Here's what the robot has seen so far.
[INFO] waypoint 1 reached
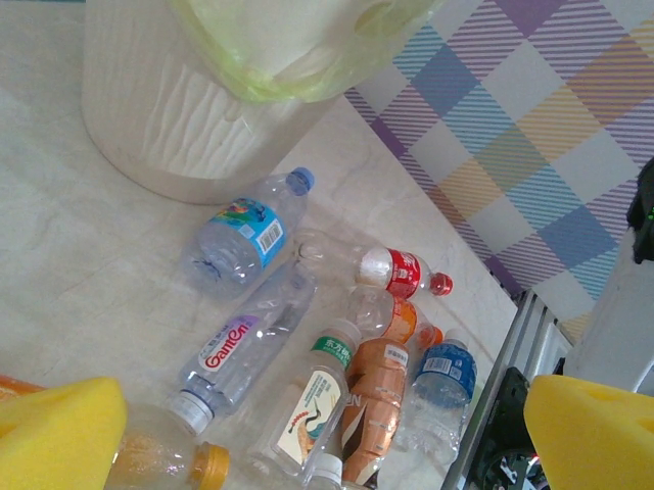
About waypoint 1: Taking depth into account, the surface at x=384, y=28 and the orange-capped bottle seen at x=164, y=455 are 32.9 centimetres apart.
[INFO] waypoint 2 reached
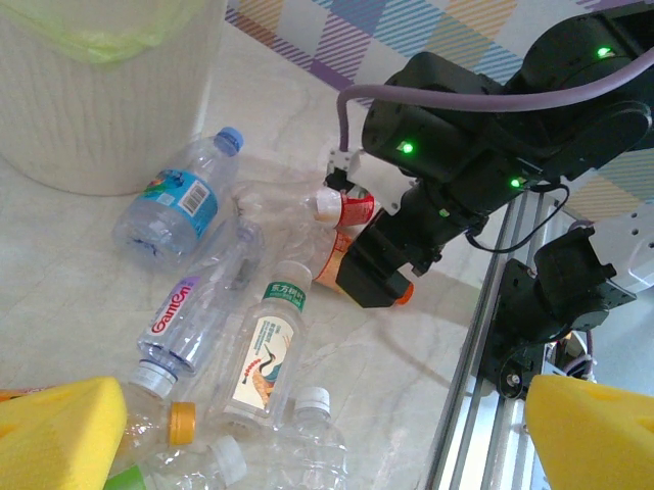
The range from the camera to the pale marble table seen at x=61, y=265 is 37.0 centimetres.
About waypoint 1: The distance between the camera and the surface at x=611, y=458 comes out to 6.8 centimetres.
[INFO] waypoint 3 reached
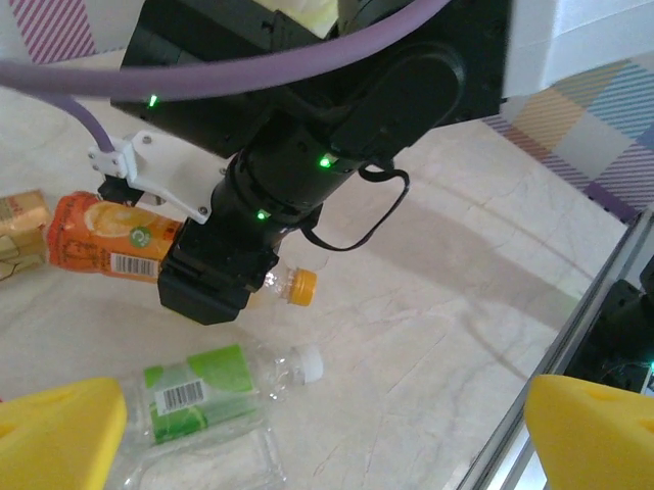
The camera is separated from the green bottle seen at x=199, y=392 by 28.6 centimetres.
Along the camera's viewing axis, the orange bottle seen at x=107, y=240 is 27.1 centimetres out.
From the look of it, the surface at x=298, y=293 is 33.4 centimetres from the camera.
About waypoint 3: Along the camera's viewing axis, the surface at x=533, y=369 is 42.8 centimetres out.
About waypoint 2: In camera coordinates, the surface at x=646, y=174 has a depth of 62.1 centimetres.
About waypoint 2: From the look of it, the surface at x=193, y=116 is 41.7 centimetres from the camera.
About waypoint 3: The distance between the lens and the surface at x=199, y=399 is 28.4 centimetres.
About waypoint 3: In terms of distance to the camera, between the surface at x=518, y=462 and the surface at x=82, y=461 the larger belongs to the surface at x=518, y=462.
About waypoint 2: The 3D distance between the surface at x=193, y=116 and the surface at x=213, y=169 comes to 6.1 centimetres.
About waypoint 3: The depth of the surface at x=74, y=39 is 56.3 centimetres.
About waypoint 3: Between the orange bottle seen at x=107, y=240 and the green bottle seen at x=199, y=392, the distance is 12.4 centimetres.
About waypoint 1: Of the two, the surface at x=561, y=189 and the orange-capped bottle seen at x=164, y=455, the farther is the surface at x=561, y=189.
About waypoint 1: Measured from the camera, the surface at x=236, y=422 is 34.8 centimetres away.
